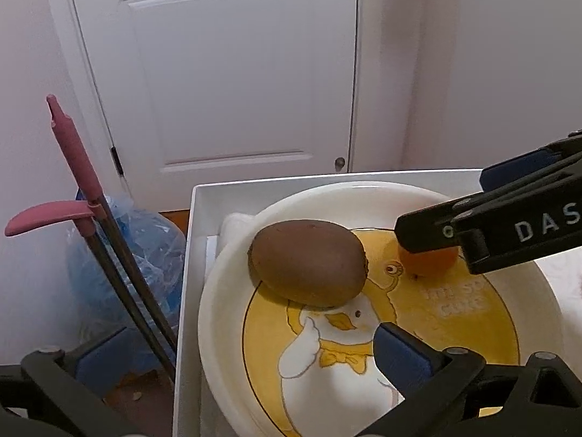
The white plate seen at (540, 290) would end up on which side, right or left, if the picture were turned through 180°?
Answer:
Left
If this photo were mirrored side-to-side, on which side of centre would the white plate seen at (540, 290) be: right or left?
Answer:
Left
